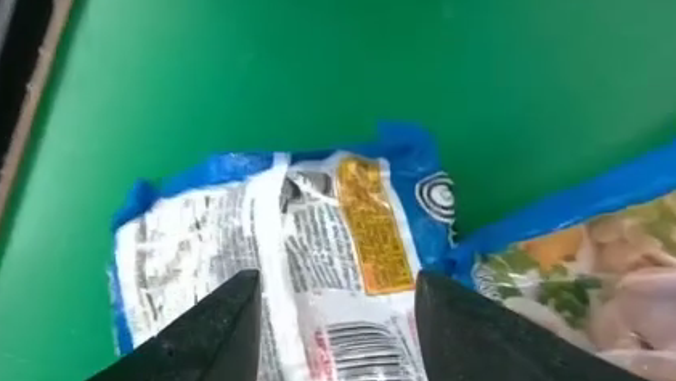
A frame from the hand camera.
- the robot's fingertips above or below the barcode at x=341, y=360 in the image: above
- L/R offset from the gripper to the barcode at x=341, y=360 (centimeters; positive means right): +0.3
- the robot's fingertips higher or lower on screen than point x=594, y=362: higher
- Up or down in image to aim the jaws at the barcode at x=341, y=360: down
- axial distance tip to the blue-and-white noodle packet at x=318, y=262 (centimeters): 3.4
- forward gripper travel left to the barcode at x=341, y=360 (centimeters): 2.4
